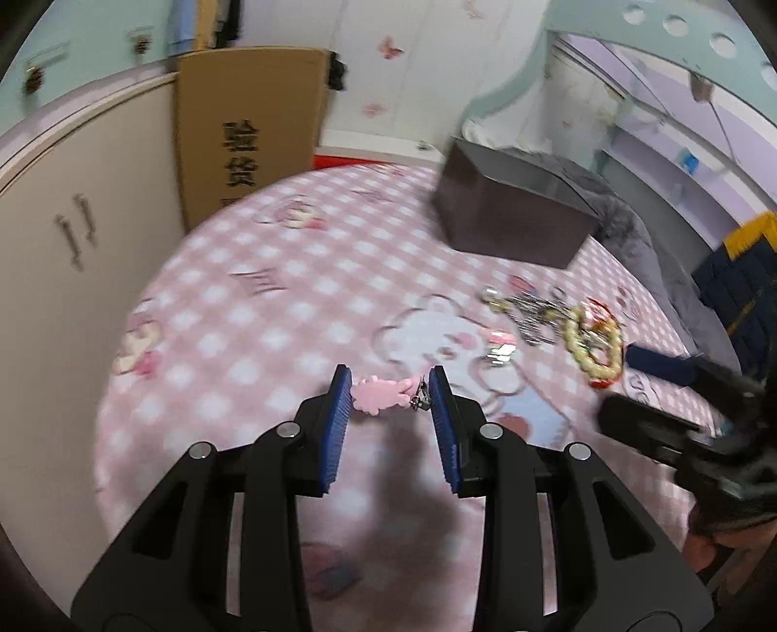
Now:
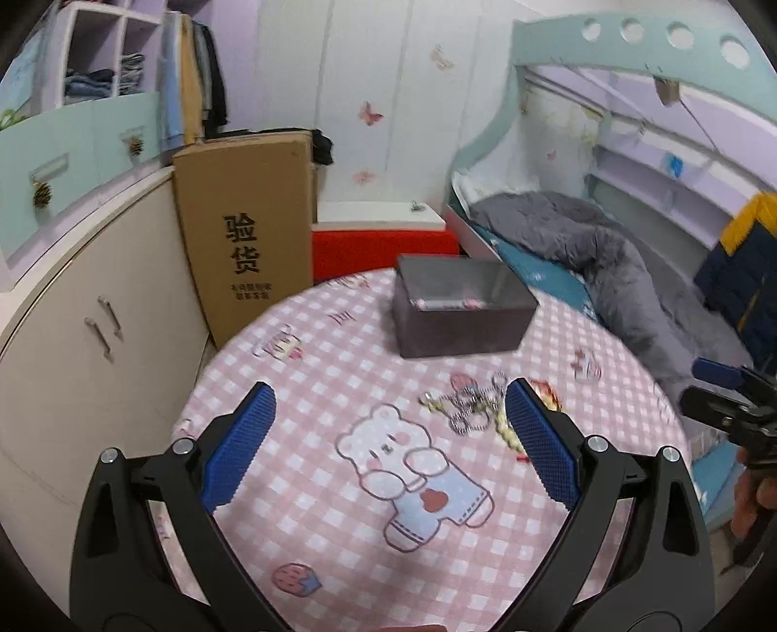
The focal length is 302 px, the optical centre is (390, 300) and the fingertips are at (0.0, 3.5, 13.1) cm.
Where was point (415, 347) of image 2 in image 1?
[466, 238]
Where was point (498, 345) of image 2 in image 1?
[550, 258]
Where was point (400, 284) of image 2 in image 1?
[452, 168]
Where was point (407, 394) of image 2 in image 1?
[463, 288]
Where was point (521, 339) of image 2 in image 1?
[571, 260]
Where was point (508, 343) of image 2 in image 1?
[561, 259]
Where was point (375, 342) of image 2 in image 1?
[416, 226]
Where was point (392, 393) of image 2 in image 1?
[445, 284]
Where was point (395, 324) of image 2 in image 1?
[439, 213]
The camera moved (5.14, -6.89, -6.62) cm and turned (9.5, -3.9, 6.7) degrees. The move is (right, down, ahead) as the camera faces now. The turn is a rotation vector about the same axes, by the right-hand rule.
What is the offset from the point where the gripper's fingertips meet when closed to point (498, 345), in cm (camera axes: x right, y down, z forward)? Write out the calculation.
In image 1: (550, 258)
Lens distortion: too large to triangulate
Depth ≈ 31.6 cm
Right of the camera ≈ 11.9 cm
Down from the camera ≈ 5.0 cm
From the fingertips = (right, down, depth) - fingertips = (11.9, 5.0, 31.6) - (0.0, 3.5, 13.1) = (11.9, 1.5, 18.5) cm
Between the fingers? no
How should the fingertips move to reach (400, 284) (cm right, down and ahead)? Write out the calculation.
In image 1: (452, 168)
Lens distortion: too large to triangulate
Depth ≈ 31.1 cm
Right of the camera = (x - centre x) · depth / focal length = (400 - 390) · 31.1 / 302 = 1.0 cm
Down from the camera = (y - centre y) · depth / focal length = (284 - 300) · 31.1 / 302 = -1.6 cm
From the fingertips = (right, down, depth) - fingertips = (1.0, -1.6, 31.1) - (0.0, 3.5, 13.1) = (1.0, -5.1, 18.0) cm
Between the fingers? no
